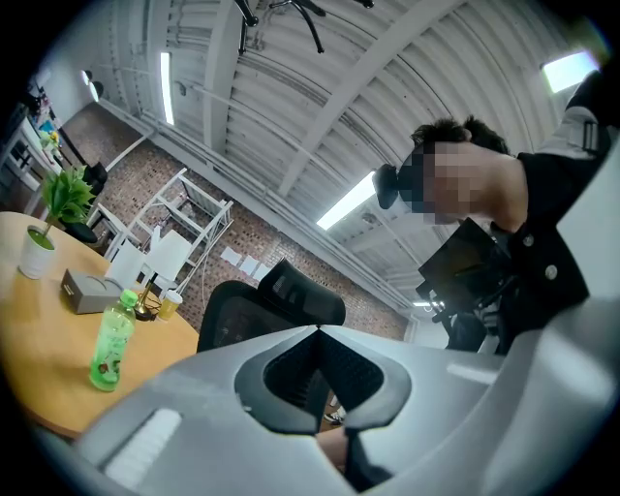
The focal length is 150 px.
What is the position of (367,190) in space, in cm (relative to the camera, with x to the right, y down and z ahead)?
(53.3, -59.4, 132.9)

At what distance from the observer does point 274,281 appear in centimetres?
41.0

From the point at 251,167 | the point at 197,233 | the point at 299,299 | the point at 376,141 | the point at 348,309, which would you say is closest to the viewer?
the point at 299,299

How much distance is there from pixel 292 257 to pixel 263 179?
163.0cm

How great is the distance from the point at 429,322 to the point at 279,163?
5.020 metres

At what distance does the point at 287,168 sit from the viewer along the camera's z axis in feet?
7.221

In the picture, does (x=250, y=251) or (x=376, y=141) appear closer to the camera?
(x=376, y=141)

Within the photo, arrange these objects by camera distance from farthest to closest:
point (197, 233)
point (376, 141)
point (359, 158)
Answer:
point (197, 233)
point (359, 158)
point (376, 141)

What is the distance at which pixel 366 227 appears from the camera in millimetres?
2532

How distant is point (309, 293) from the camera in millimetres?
520

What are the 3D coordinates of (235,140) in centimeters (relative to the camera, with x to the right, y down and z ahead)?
(-135.5, -193.2, 204.1)

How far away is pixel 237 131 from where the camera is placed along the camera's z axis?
73.25 inches

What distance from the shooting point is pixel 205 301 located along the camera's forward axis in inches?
73.95

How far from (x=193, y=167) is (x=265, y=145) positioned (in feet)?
5.461

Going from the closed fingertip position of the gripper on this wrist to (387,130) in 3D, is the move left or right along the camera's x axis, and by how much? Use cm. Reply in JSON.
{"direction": "right", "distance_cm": 78.5}

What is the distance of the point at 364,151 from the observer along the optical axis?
151.1 centimetres

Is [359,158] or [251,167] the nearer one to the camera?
[359,158]

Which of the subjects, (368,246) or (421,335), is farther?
(421,335)

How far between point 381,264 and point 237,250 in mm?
2973

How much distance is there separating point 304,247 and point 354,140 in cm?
196.3

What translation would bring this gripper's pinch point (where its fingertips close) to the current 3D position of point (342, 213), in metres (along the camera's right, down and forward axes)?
(0.348, -0.507, 1.625)

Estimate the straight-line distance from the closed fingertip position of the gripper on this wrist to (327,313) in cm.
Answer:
45.2

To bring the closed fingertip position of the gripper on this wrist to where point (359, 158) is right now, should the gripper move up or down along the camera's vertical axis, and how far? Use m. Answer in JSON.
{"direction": "up", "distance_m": 1.211}

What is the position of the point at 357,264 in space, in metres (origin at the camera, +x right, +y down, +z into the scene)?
(0.929, 0.295, 2.963)

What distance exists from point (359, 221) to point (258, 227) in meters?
1.824

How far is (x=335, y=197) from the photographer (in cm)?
228.0

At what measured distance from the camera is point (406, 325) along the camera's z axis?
3.791 meters
